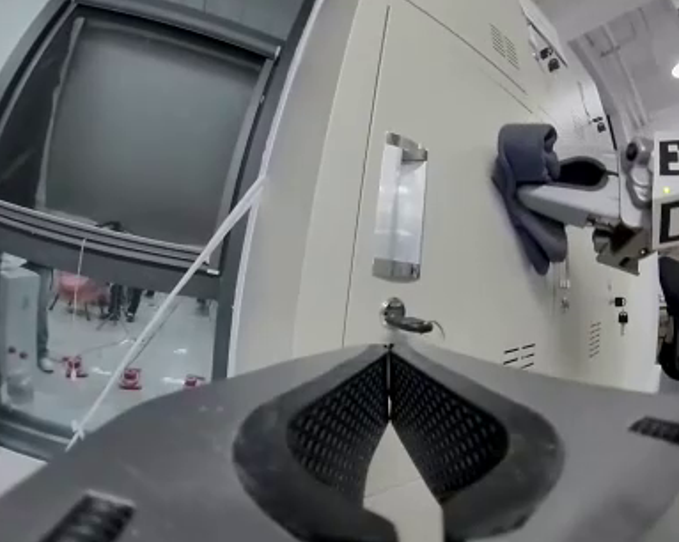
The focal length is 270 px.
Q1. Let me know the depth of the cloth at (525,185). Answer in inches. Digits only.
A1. 8.4

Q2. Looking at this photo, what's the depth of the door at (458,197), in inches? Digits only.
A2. 8.3

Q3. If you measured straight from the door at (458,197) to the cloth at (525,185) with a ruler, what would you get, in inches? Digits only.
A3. 3.2

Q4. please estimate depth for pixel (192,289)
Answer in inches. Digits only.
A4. 29.9

